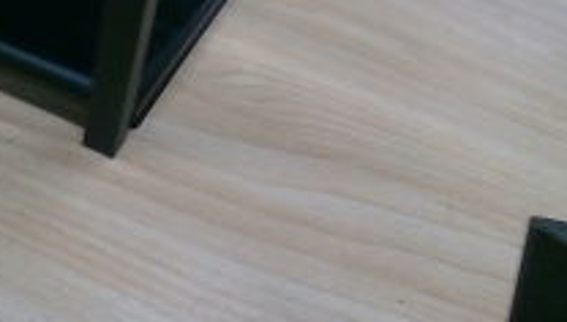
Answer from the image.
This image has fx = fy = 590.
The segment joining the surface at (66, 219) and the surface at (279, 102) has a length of 12.8 centimeters.
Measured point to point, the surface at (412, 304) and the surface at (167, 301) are 9.3 centimeters apart.
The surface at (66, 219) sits 19.4 centimeters from the camera.
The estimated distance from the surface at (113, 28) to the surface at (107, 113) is 3.3 centimeters.
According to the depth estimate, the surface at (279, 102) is 28.9 centimeters from the camera.
